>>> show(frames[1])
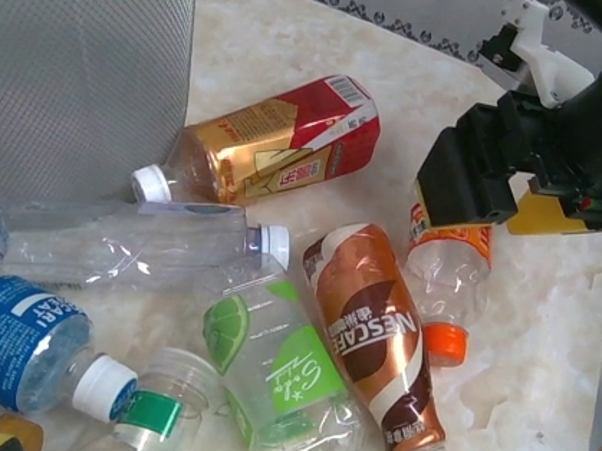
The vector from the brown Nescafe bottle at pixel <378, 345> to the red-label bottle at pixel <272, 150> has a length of 15.3 centimetres.
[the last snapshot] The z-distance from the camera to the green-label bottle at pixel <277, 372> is 28.6 centimetres.
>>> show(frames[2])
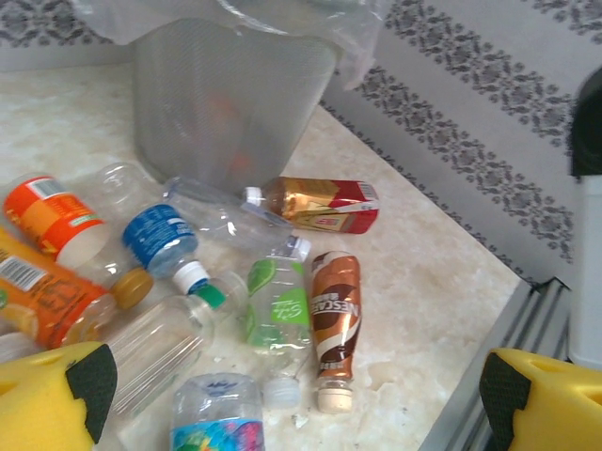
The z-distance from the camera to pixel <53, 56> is 54.3 centimetres.
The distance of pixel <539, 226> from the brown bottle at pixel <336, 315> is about 46.9 centimetres.
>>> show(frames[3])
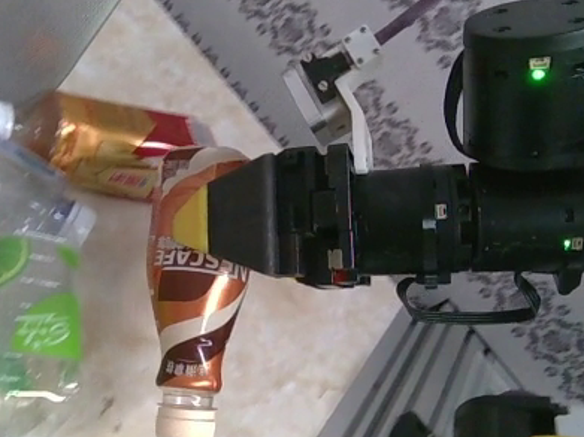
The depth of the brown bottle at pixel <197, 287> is 30.6 centimetres.
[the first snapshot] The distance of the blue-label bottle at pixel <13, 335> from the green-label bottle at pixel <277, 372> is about 13.2 centimetres.
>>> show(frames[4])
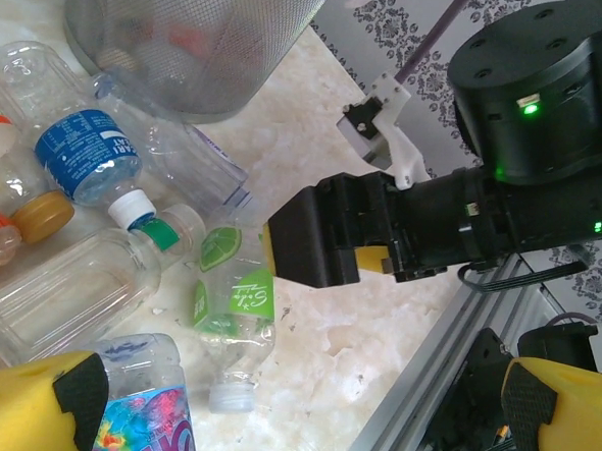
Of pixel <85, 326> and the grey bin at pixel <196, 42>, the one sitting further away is the grey bin at pixel <196, 42>.
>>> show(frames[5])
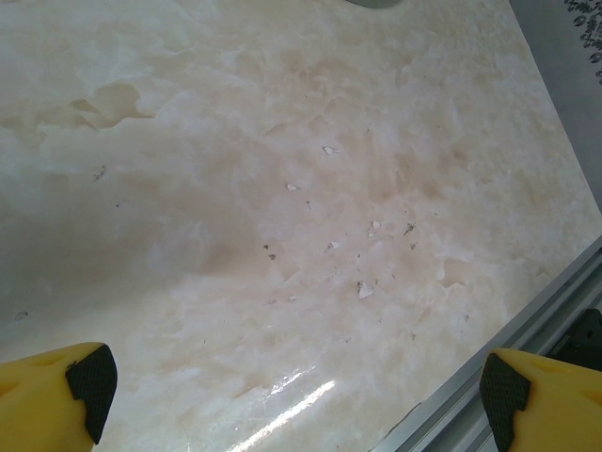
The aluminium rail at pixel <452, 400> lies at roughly 30.8 centimetres from the camera.
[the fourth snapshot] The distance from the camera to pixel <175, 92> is 38.8 centimetres.
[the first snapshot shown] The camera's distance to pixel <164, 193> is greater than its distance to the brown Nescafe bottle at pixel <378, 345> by 6.0 centimetres.
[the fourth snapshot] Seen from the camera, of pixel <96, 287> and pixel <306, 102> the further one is pixel <306, 102>.
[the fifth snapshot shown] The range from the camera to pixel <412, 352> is 29.7 centimetres.
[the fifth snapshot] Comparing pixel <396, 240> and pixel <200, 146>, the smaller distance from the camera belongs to pixel <200, 146>.
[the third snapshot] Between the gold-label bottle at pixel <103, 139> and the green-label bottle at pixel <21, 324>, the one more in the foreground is the green-label bottle.
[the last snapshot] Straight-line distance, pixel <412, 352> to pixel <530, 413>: 23.3 centimetres.
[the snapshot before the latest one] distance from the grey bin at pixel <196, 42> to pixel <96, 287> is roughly 21.7 centimetres
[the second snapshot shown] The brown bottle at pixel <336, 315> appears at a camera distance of 37.5 centimetres.
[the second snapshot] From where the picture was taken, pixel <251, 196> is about 46.1 centimetres away.
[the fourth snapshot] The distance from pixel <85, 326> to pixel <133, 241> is 6.9 centimetres.
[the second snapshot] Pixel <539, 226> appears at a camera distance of 63.3 centimetres.
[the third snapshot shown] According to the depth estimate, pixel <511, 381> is 72.8 centimetres from the camera.
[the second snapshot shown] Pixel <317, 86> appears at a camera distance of 40.2 centimetres.
